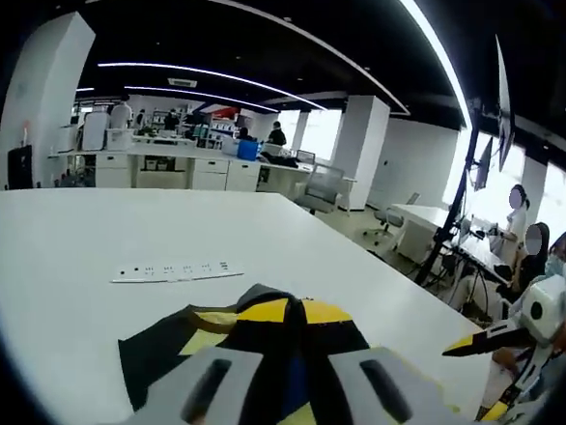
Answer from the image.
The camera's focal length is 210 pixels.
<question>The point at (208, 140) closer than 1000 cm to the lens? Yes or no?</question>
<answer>yes</answer>
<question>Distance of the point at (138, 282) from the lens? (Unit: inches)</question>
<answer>11.7 in</answer>
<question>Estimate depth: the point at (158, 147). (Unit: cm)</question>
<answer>220.1 cm</answer>
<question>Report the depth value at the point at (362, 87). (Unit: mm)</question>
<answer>3491 mm</answer>
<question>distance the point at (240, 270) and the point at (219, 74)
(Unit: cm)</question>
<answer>511.3 cm</answer>
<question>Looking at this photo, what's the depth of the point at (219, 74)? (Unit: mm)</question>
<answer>3925 mm</answer>
